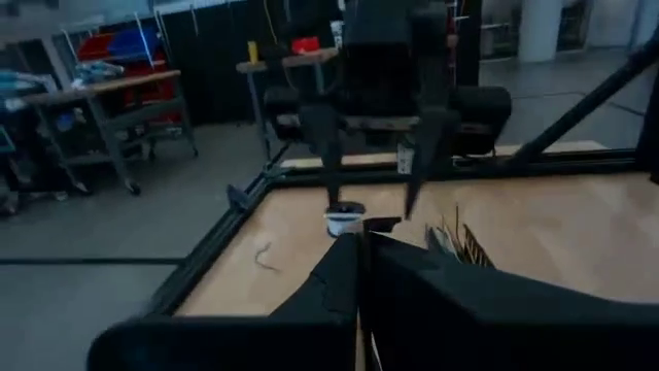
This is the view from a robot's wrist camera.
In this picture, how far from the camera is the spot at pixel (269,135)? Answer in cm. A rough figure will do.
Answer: 324 cm
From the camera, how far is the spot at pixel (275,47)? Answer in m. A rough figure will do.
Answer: 2.67 m
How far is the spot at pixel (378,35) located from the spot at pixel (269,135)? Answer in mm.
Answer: 3104 mm
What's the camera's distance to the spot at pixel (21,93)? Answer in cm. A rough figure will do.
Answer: 293 cm
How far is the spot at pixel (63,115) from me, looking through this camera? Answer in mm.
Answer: 3088 mm
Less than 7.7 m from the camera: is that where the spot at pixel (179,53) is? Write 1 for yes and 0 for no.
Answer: 1
